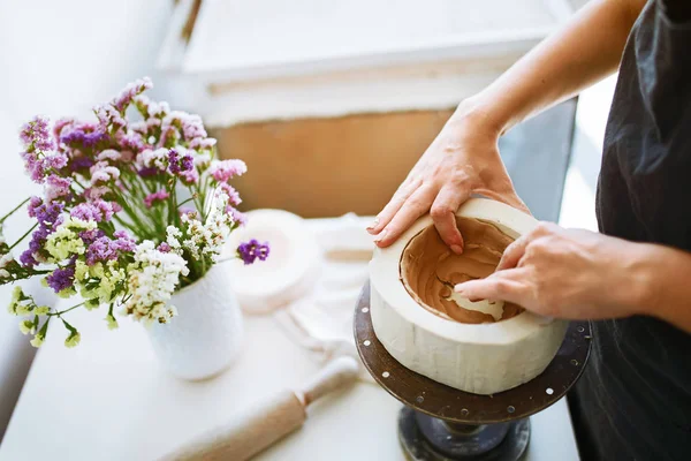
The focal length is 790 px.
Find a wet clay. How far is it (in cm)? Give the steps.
Position in the image: (454, 269)
Edge pixels: (403, 285), (513, 240)
Span in the image = √((513 − 403)² + (285 − 240)²) = 119 px
Real span ≈ 12.8 cm
Depth = focal length × real span ÷ span in the image = 790 × 12.8 ÷ 119 = 85.0 cm
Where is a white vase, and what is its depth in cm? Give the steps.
Position in the image: (200, 329)
Edge pixels: (179, 377), (226, 265)
Span in the image = √((226 − 179)² + (377 − 265)²) = 121 px
Real span ≈ 14.8 cm
Depth = focal length × real span ÷ span in the image = 790 × 14.8 ÷ 121 = 96.6 cm
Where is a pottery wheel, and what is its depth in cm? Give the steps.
Position in the image: (463, 400)
Edge pixels: (366, 368), (569, 386)
Span in the image = √((569 − 366)² + (386 − 368)²) = 204 px
Real span ≈ 19.9 cm
Depth = focal length × real span ÷ span in the image = 790 × 19.9 ÷ 204 = 77.1 cm
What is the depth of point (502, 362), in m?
0.75
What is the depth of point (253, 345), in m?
1.07
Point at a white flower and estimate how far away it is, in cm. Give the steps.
Position in the image: (153, 282)
Edge pixels: (145, 322), (159, 251)
Span in the image = √((159 − 145)² + (322 − 251)²) = 72 px
Real span ≈ 6.9 cm
Depth = focal length × real span ÷ span in the image = 790 × 6.9 ÷ 72 = 75.7 cm
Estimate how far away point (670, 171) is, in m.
0.72
